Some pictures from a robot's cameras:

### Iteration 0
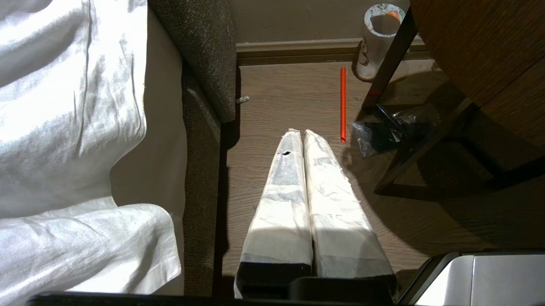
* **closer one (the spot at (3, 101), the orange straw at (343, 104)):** the spot at (3, 101)
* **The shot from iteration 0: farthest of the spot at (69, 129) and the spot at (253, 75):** the spot at (253, 75)

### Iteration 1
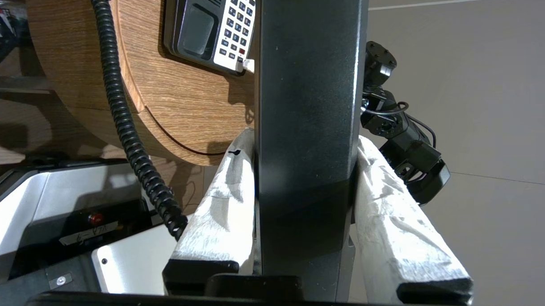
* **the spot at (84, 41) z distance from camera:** 302 millimeters
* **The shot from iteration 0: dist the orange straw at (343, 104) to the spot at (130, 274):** 846 millimeters
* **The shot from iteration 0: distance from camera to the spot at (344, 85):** 959 millimeters
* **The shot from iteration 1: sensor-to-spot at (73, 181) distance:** 598 millimeters
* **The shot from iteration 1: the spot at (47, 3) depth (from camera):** 306 millimeters
